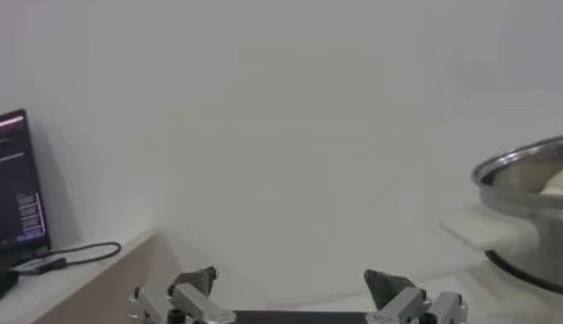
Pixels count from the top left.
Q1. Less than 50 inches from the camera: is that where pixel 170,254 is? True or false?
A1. true

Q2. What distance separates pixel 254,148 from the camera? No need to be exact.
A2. around 26 inches

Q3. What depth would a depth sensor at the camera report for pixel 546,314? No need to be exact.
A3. around 11 inches

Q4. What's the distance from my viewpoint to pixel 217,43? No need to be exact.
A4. around 25 inches

